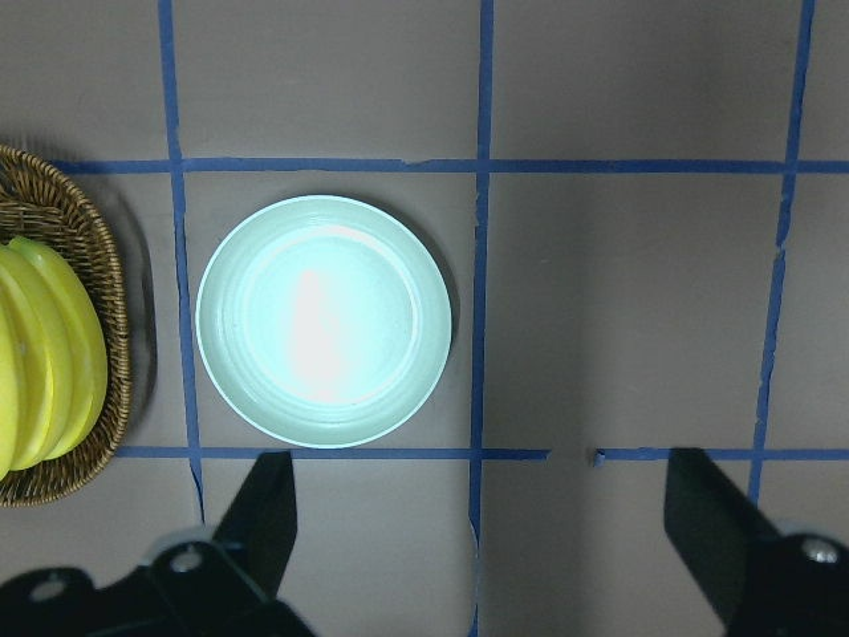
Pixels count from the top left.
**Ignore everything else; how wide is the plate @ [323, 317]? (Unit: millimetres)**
198 millimetres

